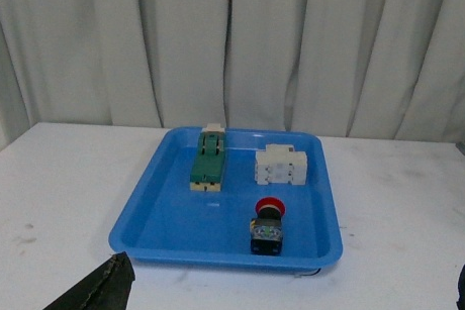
> how far left-right is the blue tray at column 173, row 228 relative to the hand
(in inches)
4.3 to the left
> If the end effector travels 20 inches straight along where it's pointed, does it stop short of the blue tray at column 173, row 228?
no
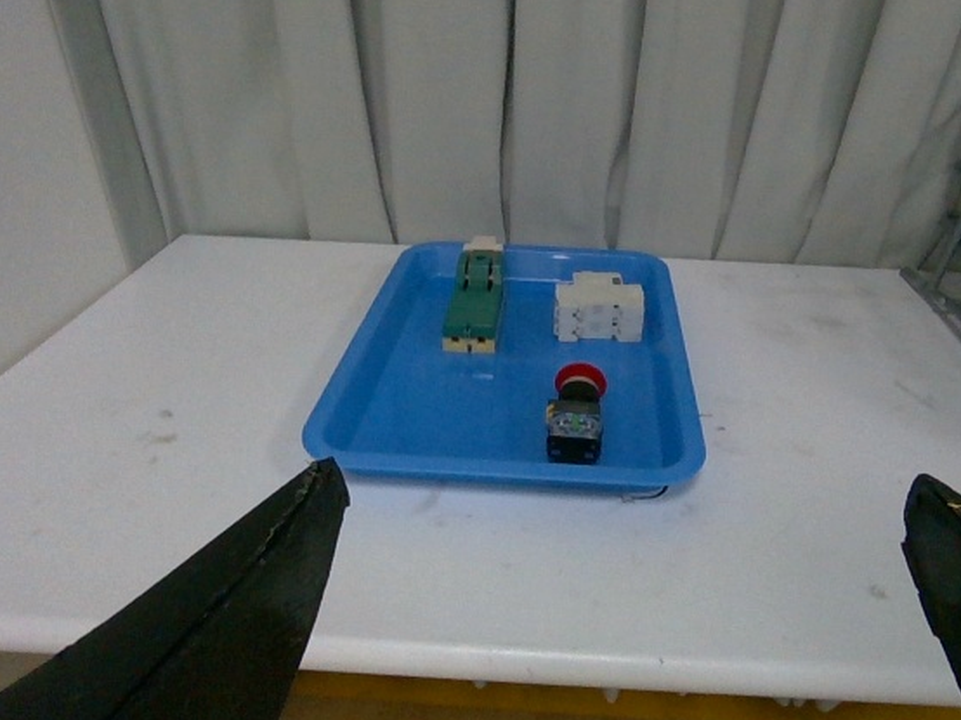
> If the end effector travels 20 inches straight along where it's pointed, does it stop short of the button at column 578, row 413?
no
